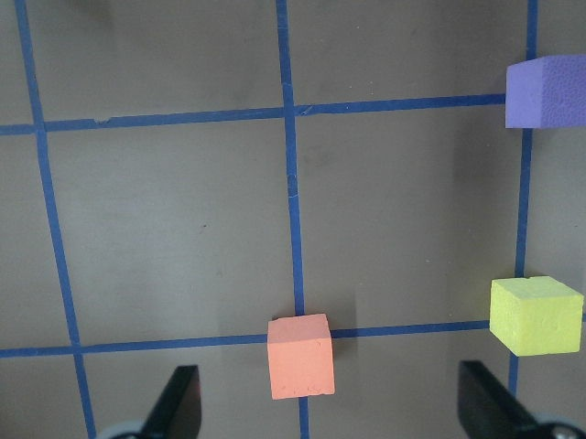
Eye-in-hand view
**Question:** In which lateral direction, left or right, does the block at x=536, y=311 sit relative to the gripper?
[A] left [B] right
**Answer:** [B]

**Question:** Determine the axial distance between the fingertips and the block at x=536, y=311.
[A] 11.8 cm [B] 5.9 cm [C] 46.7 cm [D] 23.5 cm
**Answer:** [D]

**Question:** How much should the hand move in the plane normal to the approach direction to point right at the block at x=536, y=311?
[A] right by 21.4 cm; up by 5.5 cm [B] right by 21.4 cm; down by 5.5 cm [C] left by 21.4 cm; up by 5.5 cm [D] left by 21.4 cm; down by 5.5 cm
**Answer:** [B]

